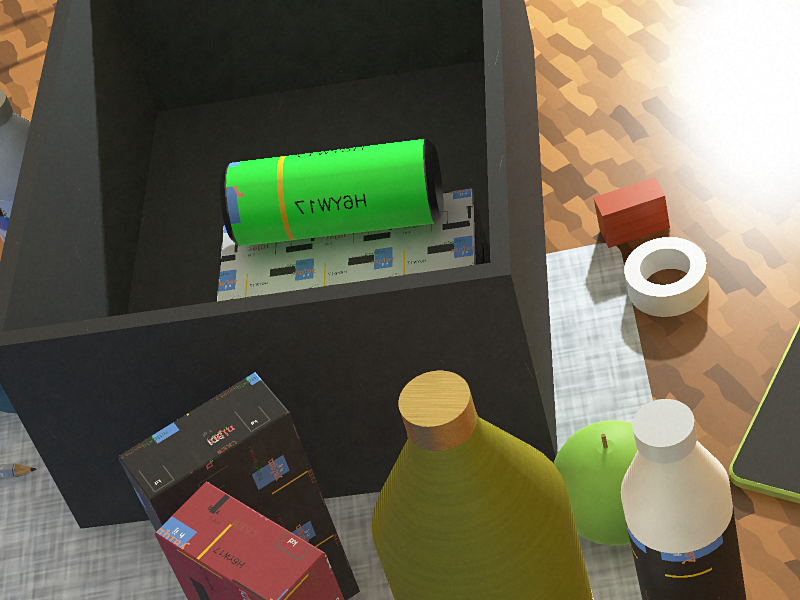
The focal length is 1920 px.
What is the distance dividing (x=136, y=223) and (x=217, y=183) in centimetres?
6.7

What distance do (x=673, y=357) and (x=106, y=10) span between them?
18.94 inches

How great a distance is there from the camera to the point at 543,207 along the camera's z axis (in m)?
1.301

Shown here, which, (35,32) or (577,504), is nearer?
(577,504)

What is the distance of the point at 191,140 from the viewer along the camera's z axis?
142.4 centimetres

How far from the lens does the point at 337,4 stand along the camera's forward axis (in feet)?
4.528

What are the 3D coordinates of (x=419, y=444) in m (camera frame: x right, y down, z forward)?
(0.008, 0.059, 0.789)

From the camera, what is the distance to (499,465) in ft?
2.636

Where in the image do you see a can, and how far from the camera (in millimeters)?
(332, 192), 1178 millimeters

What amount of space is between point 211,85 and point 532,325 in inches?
17.07

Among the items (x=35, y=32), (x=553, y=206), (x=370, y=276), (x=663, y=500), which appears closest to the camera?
(x=663, y=500)

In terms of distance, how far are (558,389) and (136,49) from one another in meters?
0.440

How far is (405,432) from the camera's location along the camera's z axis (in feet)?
3.674

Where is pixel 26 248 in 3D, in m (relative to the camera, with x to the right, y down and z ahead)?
(-0.221, -0.030, 1.133)

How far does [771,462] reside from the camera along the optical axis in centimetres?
110.5

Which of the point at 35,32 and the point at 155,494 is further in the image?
the point at 35,32

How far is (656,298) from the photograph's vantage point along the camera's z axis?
3.930 ft

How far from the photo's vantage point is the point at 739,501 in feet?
3.611
